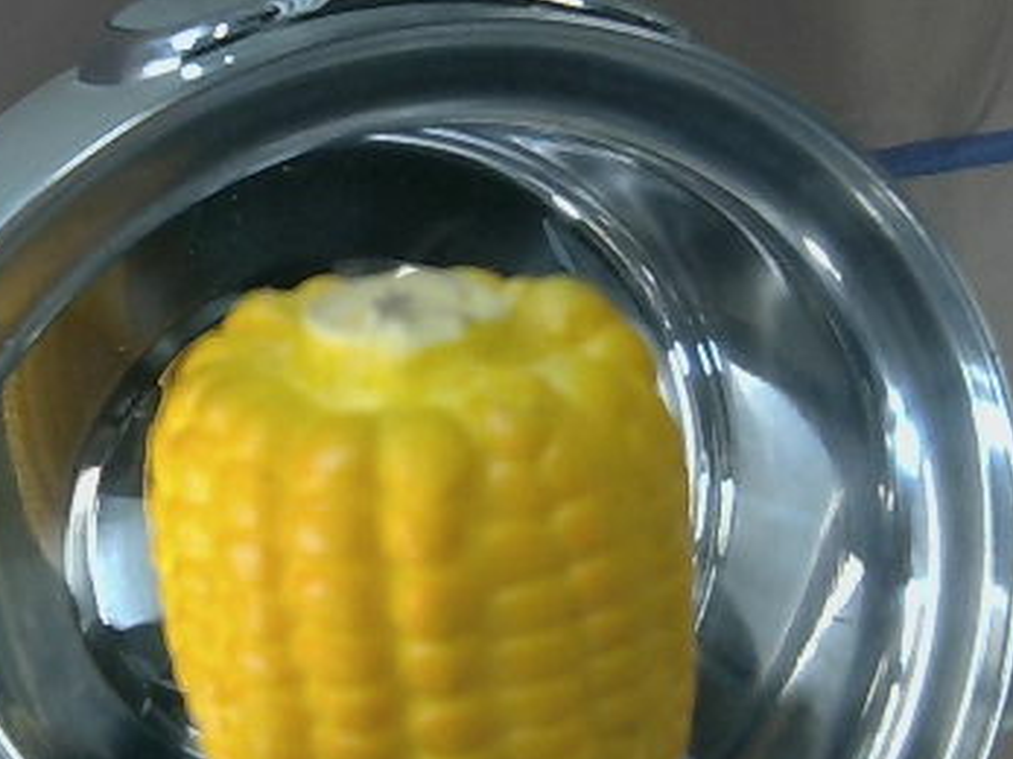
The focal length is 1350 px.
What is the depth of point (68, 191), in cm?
21.1
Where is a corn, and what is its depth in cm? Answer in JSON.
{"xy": [418, 474], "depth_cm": 10.8}
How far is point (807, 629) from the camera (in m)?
0.311
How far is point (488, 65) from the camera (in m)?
0.229
